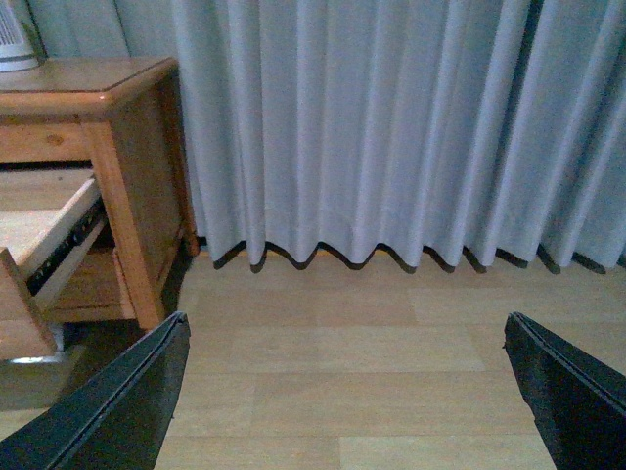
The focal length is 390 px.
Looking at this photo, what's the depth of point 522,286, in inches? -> Around 37.8 inches.
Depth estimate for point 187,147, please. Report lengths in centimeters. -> Point 187,147 sits about 90.8 centimeters away.
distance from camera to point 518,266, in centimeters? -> Close to 102.9 centimeters.
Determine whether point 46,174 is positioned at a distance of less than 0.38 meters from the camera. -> Nope
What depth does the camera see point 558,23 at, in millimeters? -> That's 726 millimeters.
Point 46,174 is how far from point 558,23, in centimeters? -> About 95.0 centimeters.
